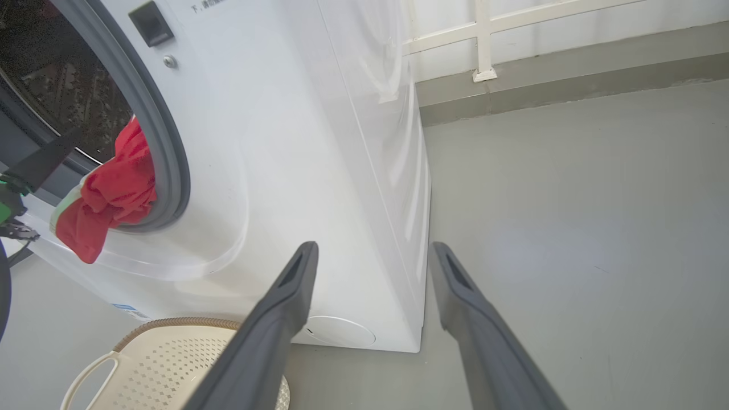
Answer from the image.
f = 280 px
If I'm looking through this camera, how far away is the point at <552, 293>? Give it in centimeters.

42.7 centimeters

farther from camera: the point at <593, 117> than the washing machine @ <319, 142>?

yes

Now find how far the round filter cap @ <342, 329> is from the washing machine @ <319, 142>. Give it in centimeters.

30.4 centimeters

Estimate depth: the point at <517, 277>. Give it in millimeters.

467 millimeters

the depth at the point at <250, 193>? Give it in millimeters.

230 millimeters

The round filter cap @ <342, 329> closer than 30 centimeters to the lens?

no

